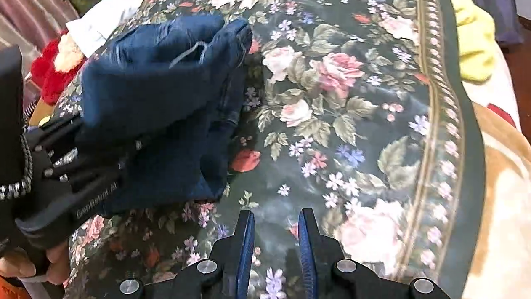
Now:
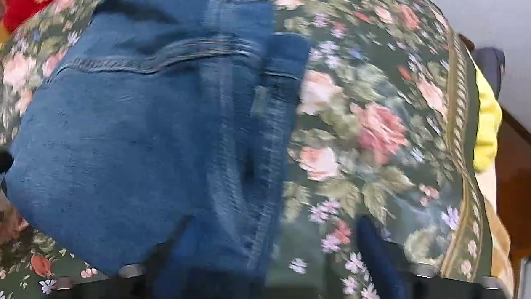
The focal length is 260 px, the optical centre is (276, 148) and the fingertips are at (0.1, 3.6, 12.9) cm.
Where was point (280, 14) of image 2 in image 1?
[244, 16]
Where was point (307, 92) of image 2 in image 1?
[275, 65]
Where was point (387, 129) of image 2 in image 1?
[343, 69]
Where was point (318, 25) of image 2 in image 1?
[274, 11]
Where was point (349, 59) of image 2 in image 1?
[303, 27]
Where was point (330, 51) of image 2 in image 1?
[288, 27]
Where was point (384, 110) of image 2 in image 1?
[340, 55]
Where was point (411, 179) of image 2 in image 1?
[373, 102]
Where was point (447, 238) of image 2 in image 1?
[420, 144]
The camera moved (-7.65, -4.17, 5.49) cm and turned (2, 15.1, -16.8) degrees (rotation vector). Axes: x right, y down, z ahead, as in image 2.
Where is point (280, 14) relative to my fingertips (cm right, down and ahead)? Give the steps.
Match in image 1: (244, 16)
Lens distortion: noticeable, but triangulation still works here
Without the rotation = (244, 16) rotated by (-2, -15.1, 16.8) degrees = (214, 7)
Disparity in x = 214 - 280 = -66 px
Pixels from centre = 214 - 276 = -62 px
Depth = (focal length · move right - pixels from centre · move ahead) / disparity = (260 · (-7.65) - (-62) · 5.49) / (-66) = (-1989 - (-340.38)) / (-66) = -1648.62 / (-66) = 25.0 cm
Right of the camera ≈ 0.4 cm
Down from the camera ≈ -14.2 cm
Offset = (right, down, depth) - fingertips = (0.4, -14.2, 25.0) - (0.1, 3.6, 12.9) = (0.3, -17.8, 12.1) cm
If I closed now, would that point be between the fingertips? no
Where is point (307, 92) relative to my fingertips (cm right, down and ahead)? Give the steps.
Match in image 1: (275, 65)
Lens distortion: small
Without the rotation = (275, 65) rotated by (-2, -15.1, 16.8) degrees = (230, 66)
Disparity in x = 230 - 307 = -77 px
Pixels from centre = 230 - 276 = -46 px
Depth = (focal length · move right - pixels from centre · move ahead) / disparity = (260 · (-7.65) - (-46) · 5.49) / (-77) = (-1989 - (-252.54)) / (-77) = -1736.46 / (-77) = 22.6 cm
Right of the camera ≈ 2.8 cm
Down from the camera ≈ -5.0 cm
Offset = (right, down, depth) - fingertips = (2.8, -5.0, 22.6) - (0.1, 3.6, 12.9) = (2.7, -8.6, 9.7) cm
If I closed now, would that point be between the fingertips? no
